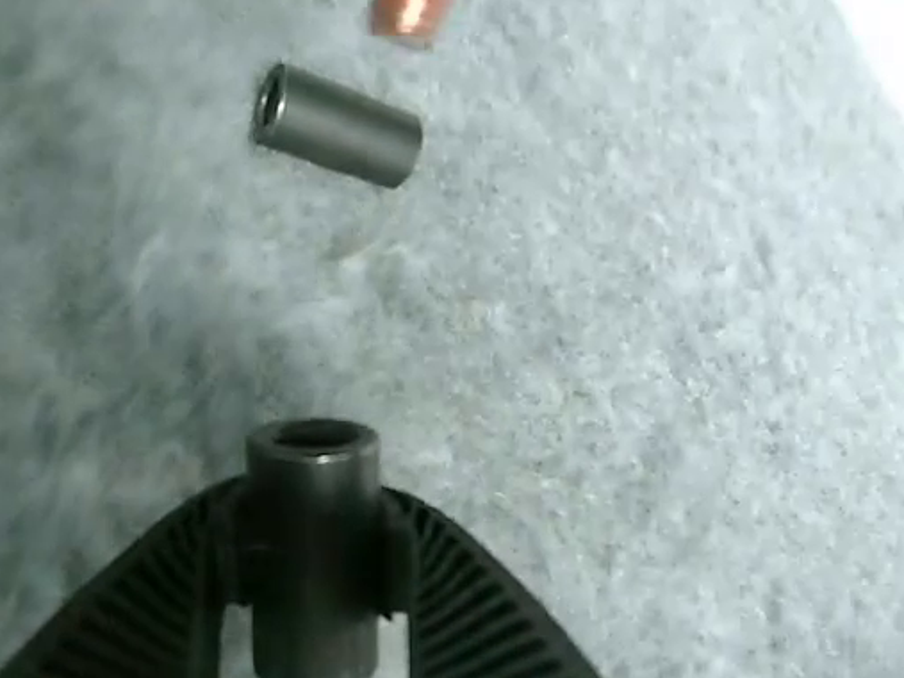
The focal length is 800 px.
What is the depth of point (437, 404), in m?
0.17
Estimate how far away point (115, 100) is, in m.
0.15
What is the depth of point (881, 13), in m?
0.34
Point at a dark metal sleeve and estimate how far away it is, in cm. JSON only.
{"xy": [312, 118], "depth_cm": 15.9}
